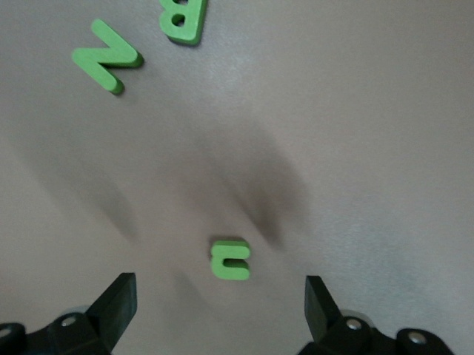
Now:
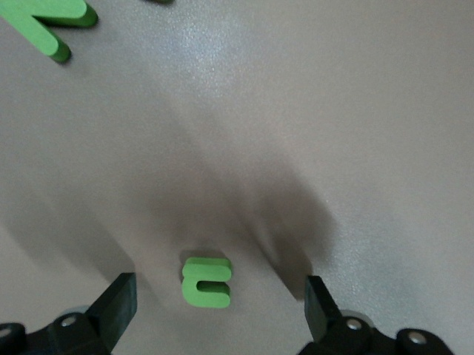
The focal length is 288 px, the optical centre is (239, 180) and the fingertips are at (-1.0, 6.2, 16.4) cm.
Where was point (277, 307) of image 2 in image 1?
[288, 280]
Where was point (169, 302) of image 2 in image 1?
[200, 277]
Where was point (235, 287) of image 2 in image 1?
[253, 263]
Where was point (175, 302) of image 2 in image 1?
[205, 276]
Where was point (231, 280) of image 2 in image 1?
[249, 258]
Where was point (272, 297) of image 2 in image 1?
[284, 272]
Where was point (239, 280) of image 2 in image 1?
[256, 258]
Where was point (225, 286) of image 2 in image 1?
[245, 263]
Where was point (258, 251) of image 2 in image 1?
[270, 236]
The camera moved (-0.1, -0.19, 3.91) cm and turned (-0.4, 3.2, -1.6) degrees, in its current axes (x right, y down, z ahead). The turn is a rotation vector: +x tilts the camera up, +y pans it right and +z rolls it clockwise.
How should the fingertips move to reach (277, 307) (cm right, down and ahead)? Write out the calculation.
In image 1: (288, 280)
Lens distortion: small
With the camera's turn undone = (288, 280) rotated by (0.4, -3.2, 1.6) degrees = (269, 278)
Parallax in y = 278 − 307 = -29 px
Pixels from centre = 278 − 180 = 98 px
Depth = (focal length × move down − pixels from centre × move ahead) / parallax = (288 × (-0.19) − 98 × 3.91) / (-29) = (-54.72 − 383.18) / (-29) = -437.9 / (-29) = 15.1 cm
Right of the camera = (x − centre x) × depth / focal length = (277 − 239) × 15.1 / 288 = 2.0 cm
Down from the camera = (y − centre y) × depth / focal length = (307 − 180) × 15.1 / 288 = 6.7 cm
Offset = (right, down, depth) − fingertips = (2.0, 6.7, 15.1) − (-1.0, 6.2, 16.4) = (3.0, 0.5, -1.3) cm
Is that point where the fingertips would close? maybe
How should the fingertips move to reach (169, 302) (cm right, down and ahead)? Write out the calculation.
In image 1: (200, 277)
Lens distortion: small
With the camera's turn undone = (200, 277) rotated by (0.4, -3.2, 1.6) degrees = (181, 274)
Parallax in y = 274 − 302 = -28 px
Pixels from centre = 274 − 180 = 94 px
Depth = (focal length × move down − pixels from centre × move ahead) / parallax = (288 × (-0.19) − 94 × 3.91) / (-28) = (-54.72 − 367.54) / (-28) = -422.26 / (-28) = 15.1 cm
Right of the camera = (x − centre x) × depth / focal length = (169 − 239) × 15.1 / 288 = -3.7 cm
Down from the camera = (y − centre y) × depth / focal length = (302 − 180) × 15.1 / 288 = 6.4 cm
Offset = (right, down, depth) − fingertips = (-3.7, 6.4, 15.1) − (-1.0, 6.2, 16.4) = (-2.7, 0.2, -1.3) cm
Is that point where the fingertips would close? maybe
